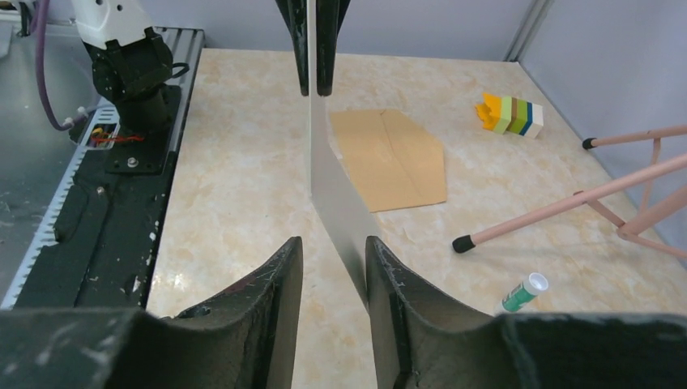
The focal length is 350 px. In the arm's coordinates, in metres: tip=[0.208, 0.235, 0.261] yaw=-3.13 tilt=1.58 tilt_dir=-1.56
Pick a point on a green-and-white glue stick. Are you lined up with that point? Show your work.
Green-and-white glue stick: at (533, 287)
Where the gripper would land if lowered straight down: (297, 385)
Offset right in the image ≈ 0.224 m
Offset up in the image ≈ 0.076 m
Image right, in the arm's axes = (cos(yaw), sin(yaw)) = (cos(-3.13), sin(-3.13)) = (-1.000, -0.012)
Image up, in the arm's axes = (-sin(yaw), cos(yaw)) = (0.012, -1.000)
Move = offset right * image right + offset up * image up = 0.224 * (-1.000, -0.012) + 0.076 * (0.012, -1.000) = (-0.223, -0.079) m
Goal = tip + move = (0.208, 0.235) + (-0.223, -0.079) = (-0.015, 0.156) m
Distance to move = sqrt((-0.223)^2 + (-0.079)^2) = 0.237 m
Lined up (within 0.02 m)? 0.237 >= 0.02, so no
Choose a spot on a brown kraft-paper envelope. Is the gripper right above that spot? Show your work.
Brown kraft-paper envelope: at (392, 151)
Where the gripper would land if lowered straight down: (297, 385)
Offset right in the image ≈ 0.124 m
Offset up in the image ≈ 0.342 m
Image right, in the arm's axes = (cos(yaw), sin(yaw)) = (cos(-3.13), sin(-3.13)) = (-1.000, -0.012)
Image up, in the arm's axes = (-sin(yaw), cos(yaw)) = (0.012, -1.000)
Move = offset right * image right + offset up * image up = 0.124 * (-1.000, -0.012) + 0.342 * (0.012, -1.000) = (-0.120, -0.343) m
Goal = tip + move = (0.208, 0.235) + (-0.120, -0.343) = (0.088, -0.108) m
Distance to move = sqrt((-0.120)^2 + (-0.343)^2) = 0.363 m
Lined up (within 0.02 m)? 0.363 >= 0.02, so no
